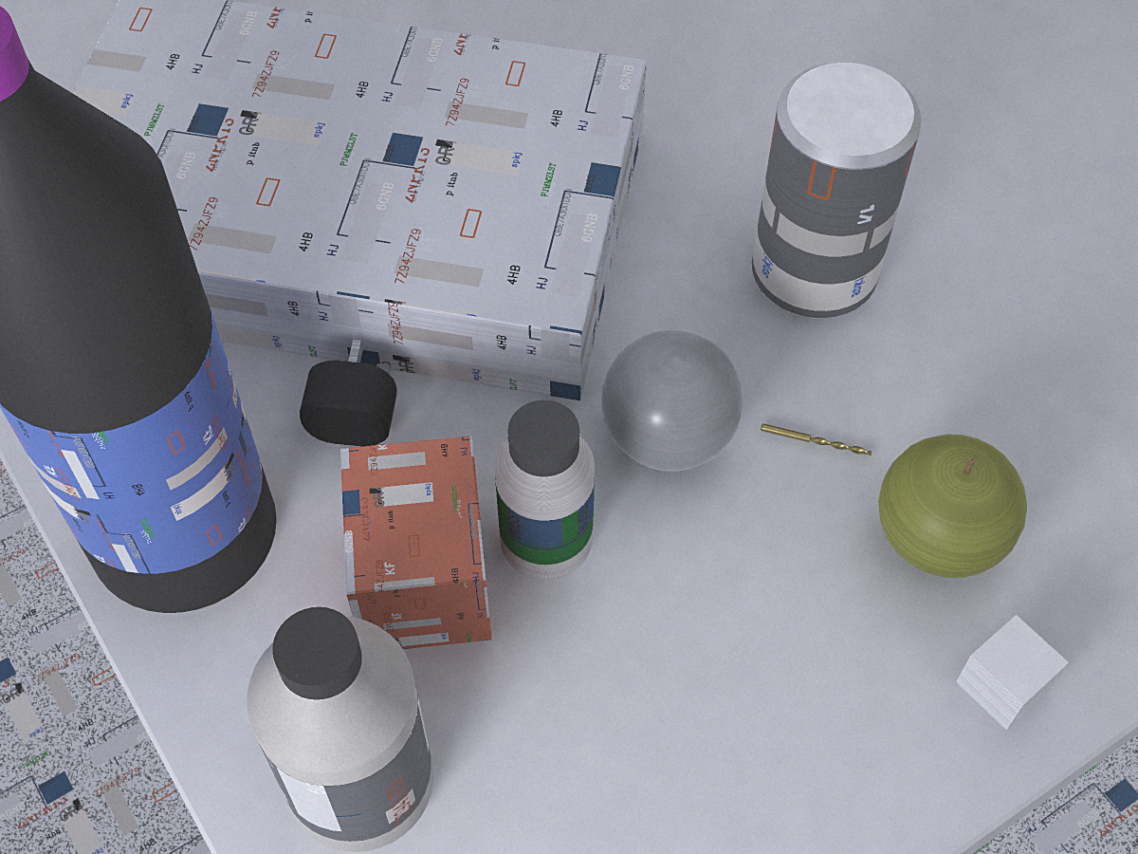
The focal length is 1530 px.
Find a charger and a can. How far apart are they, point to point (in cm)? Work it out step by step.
Charger: at (349, 400), depth ≈ 71.6 cm
Can: at (833, 187), depth ≈ 69.8 cm
Difference across the image ≈ 24.3 cm
Depth difference = 71.6 - 69.8 = 1.8 cm
Distance = √(difference across the image² + depth difference²) = √(24.3² + 1.8²) = 24.4 cm
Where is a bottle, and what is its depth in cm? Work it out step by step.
Pixel: (342, 729)
Edges: (261, 746), (420, 711)
Size in the image = √((420 - 261)² + (746 - 711)²) = 163 px
Physical size ≈ 6.0 cm
Depth = focal length × physical size / size in the image = 1530 × 6.0 / 163 = 56.3 cm
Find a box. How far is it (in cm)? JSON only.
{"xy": [384, 182], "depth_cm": 76.1}
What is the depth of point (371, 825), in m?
0.614
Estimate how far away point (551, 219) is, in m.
0.748
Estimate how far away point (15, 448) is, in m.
0.745
